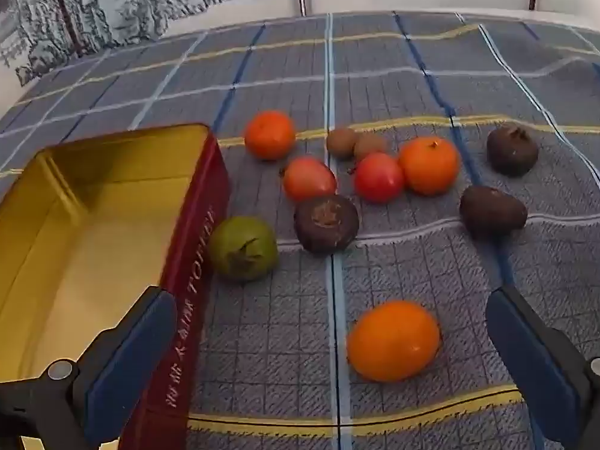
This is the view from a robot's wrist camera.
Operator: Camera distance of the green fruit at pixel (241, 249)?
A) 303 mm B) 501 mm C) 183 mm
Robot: C
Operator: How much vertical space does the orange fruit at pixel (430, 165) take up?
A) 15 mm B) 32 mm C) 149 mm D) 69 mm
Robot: B
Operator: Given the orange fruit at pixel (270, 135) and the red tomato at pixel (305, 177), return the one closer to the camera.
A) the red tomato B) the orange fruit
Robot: A
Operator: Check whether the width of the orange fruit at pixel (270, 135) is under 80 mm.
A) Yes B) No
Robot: A
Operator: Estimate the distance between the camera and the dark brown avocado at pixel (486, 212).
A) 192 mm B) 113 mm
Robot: A
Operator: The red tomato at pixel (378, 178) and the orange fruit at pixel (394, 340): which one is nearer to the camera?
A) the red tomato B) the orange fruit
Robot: B
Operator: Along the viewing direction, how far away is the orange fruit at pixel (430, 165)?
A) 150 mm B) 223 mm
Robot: B
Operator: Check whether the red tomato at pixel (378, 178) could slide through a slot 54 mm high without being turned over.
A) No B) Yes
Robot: B
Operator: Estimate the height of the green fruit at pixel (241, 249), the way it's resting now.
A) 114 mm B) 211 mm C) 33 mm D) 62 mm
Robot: C
